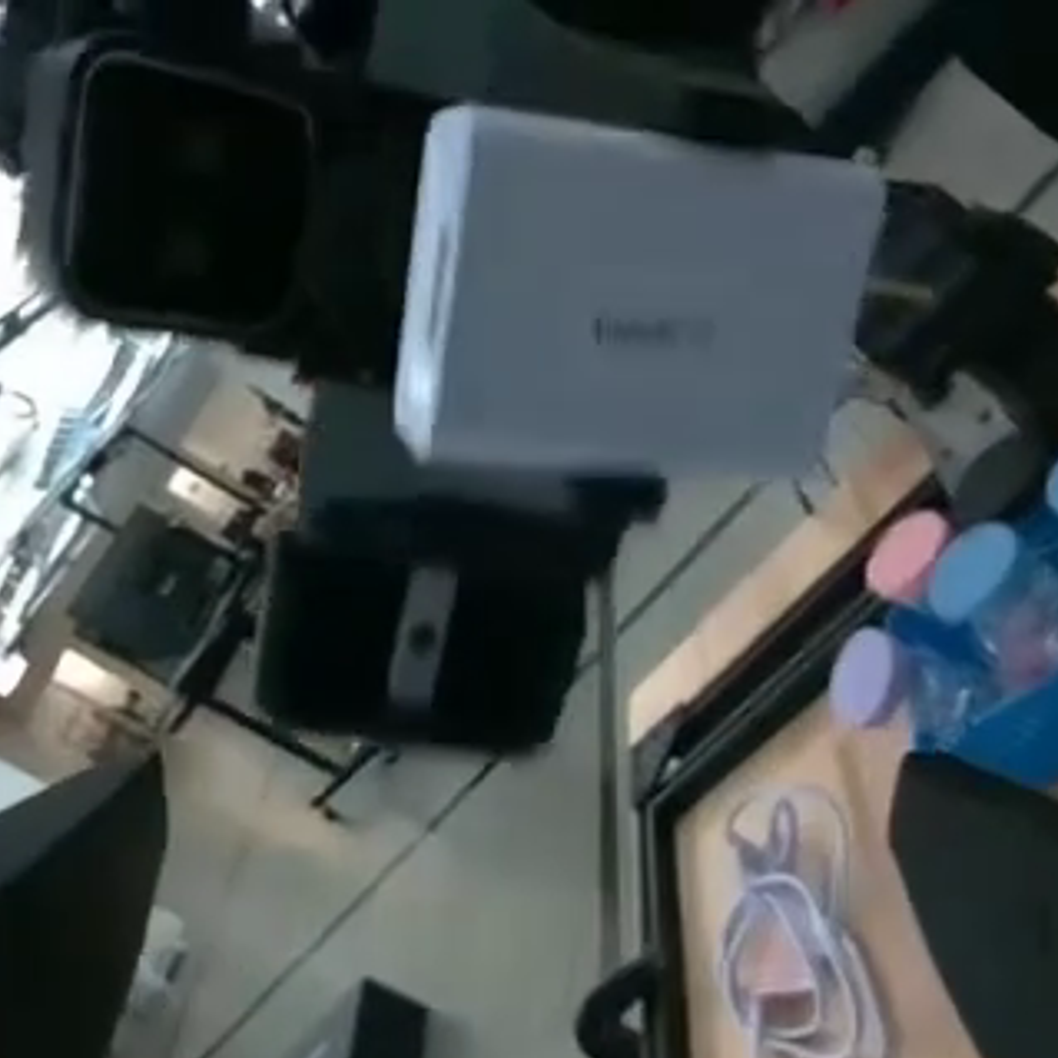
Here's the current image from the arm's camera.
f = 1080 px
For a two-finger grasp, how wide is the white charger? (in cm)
3.5 centimetres.
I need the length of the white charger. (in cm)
5.0 centimetres.
